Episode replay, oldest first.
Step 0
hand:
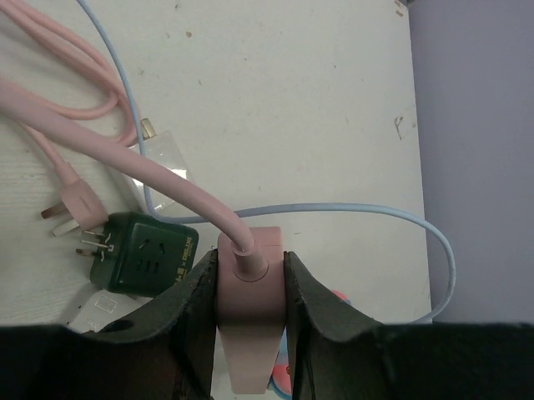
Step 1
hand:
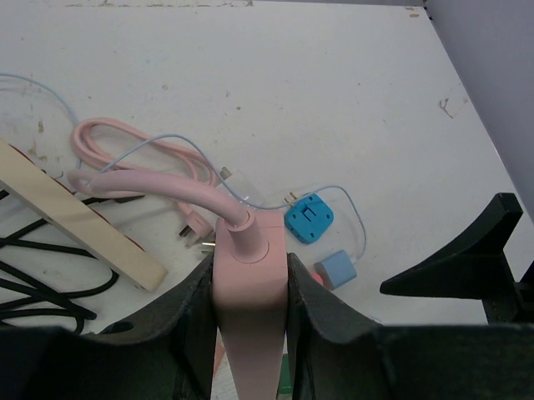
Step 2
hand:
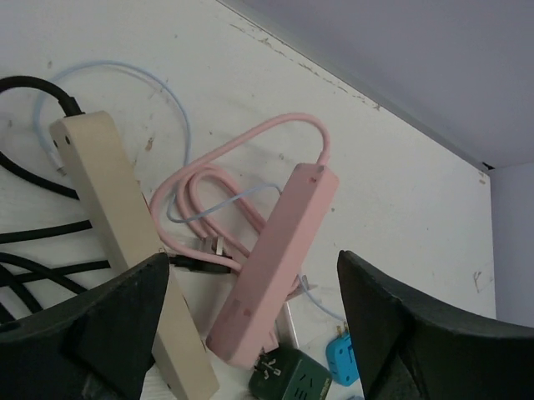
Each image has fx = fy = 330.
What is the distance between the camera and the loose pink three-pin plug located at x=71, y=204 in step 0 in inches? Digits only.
8.6
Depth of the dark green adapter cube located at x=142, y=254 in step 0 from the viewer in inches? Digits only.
8.8
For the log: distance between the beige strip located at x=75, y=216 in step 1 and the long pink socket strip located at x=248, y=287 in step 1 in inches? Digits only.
10.5
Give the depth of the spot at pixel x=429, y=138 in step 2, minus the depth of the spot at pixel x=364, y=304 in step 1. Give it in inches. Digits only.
7.1
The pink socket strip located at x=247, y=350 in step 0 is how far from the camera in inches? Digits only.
5.9
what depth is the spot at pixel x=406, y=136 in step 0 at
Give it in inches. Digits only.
25.4
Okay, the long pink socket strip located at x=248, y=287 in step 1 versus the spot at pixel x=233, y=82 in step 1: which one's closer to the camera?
long pink socket strip located at x=248, y=287 in step 1
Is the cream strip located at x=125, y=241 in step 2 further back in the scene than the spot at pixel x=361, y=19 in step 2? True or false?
false
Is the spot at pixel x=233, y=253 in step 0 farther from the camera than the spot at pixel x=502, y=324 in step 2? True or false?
true
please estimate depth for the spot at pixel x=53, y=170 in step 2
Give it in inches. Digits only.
10.4
